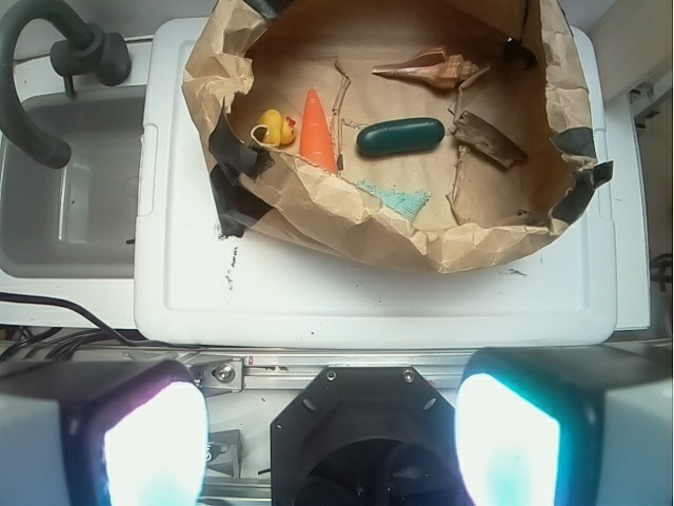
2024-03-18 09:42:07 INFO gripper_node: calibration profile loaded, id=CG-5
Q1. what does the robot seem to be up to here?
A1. probably picking items from a paper bag

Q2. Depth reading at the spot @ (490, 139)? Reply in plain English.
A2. Along the camera's viewing axis, the spot @ (490, 139) is 280 millimetres out.

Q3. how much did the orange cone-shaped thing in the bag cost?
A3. can't tell from a photo

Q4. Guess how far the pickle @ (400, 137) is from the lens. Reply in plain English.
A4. The pickle @ (400, 137) has a depth from the camera of 282 millimetres.

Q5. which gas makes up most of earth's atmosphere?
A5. nitrogen

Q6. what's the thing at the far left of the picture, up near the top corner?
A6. a dark grey faucet

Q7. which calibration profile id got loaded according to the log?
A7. The log shows calibration profile CG-5 was loaded.

